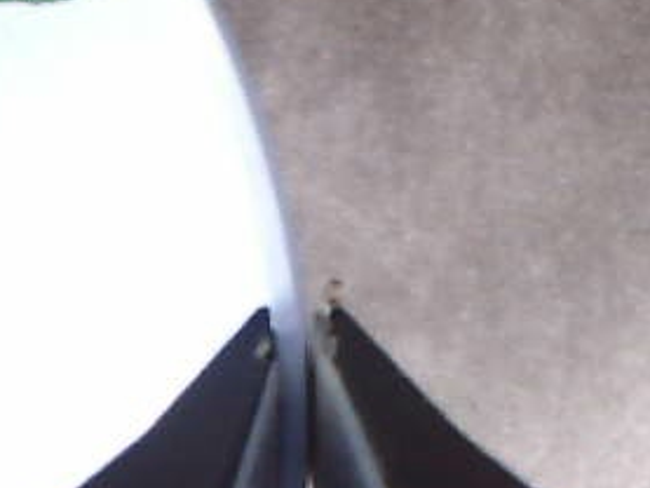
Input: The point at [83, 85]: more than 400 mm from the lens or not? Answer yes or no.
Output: no
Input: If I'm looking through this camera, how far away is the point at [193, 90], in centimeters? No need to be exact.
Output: It's 14 cm away.
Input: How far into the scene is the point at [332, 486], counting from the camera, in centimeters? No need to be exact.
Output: I'd say 11 cm.
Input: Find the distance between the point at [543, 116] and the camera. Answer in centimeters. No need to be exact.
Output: About 22 cm.
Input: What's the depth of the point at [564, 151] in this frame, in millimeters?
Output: 217 mm or so.
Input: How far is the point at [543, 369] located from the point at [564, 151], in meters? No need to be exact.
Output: Around 0.05 m, point to point.
